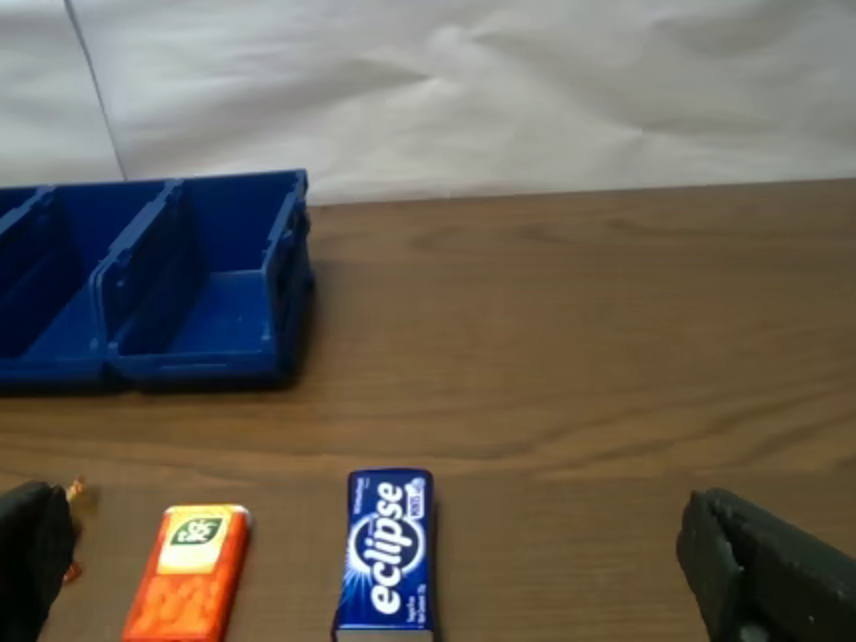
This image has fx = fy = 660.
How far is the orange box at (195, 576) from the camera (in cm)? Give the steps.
Actual size ≈ 3.9 cm
Edge pixels: (148, 564), (237, 587)
Apparent size = √((237 − 148)² + (587 − 564)²) = 92 px
Depth = focal length × actual size ÷ apparent size = 660 × 3.9 ÷ 92 = 28.0 cm
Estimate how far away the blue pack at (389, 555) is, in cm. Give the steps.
Actual size ≈ 3.3 cm
Edge pixels: (347, 555), (433, 555)
Apparent size = 433 − 347 = 86 px
Depth = focal length × actual size ÷ apparent size = 660 × 3.3 ÷ 86 = 25.3 cm
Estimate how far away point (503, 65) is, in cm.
54.6
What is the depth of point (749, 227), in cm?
52.9
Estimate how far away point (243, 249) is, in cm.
50.6
